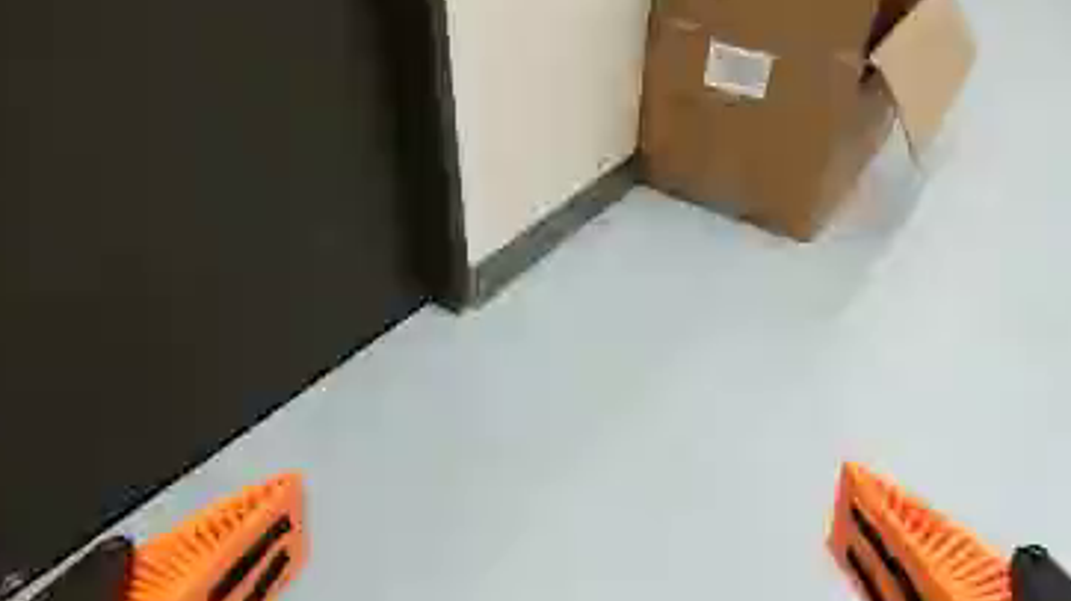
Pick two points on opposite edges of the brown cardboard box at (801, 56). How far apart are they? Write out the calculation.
Actual size: about 73.6 cm
Endpoints: (655, 3), (947, 109)
Apparent size = sqrt((947 - 655)^2 + (109 - 3)^2) = 311 px
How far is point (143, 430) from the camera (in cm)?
110.4
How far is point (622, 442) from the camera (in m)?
1.25
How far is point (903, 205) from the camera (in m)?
1.85
